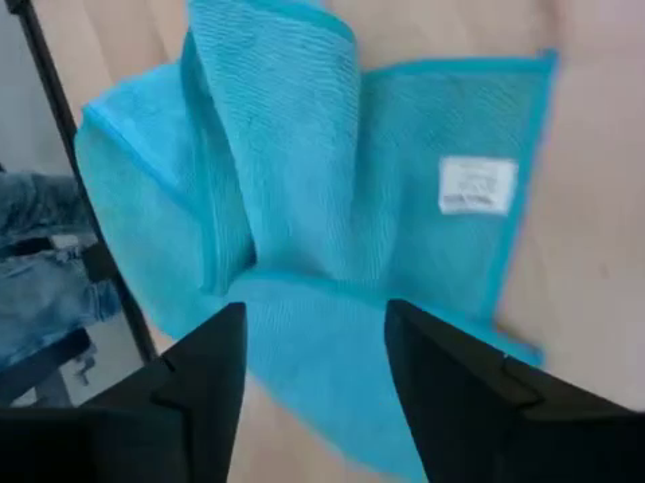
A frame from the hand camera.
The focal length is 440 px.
Input: Horizontally speaking, is the white label near (479, 179) right of the tool tip?
A. Yes
B. No
Output: A
Input: Would a 0.05 metres advance of the TCP along its approach vector fall short of the blue towel near (305, 181)?
A. No
B. Yes
Output: B
Input: Please report the up or down distance, in the wrist camera image, between the gripper's pointing line and the white label near (479, 179). Give it in metres. A rough figure will do.
Output: 0.02 metres up
